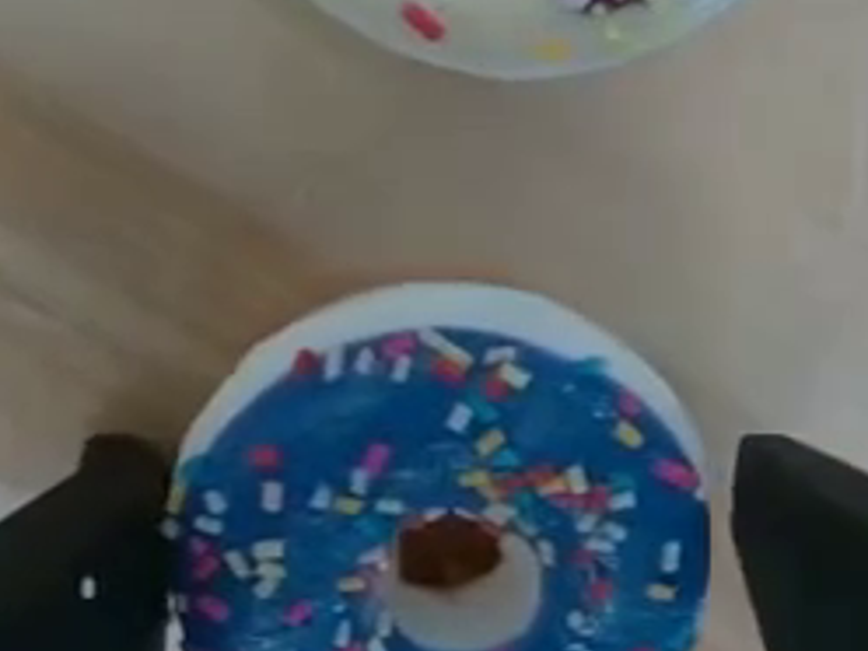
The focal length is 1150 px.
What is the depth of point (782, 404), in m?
0.105
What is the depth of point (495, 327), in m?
0.088
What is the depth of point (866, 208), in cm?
9.9
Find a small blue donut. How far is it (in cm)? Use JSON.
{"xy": [428, 421], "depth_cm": 8.8}
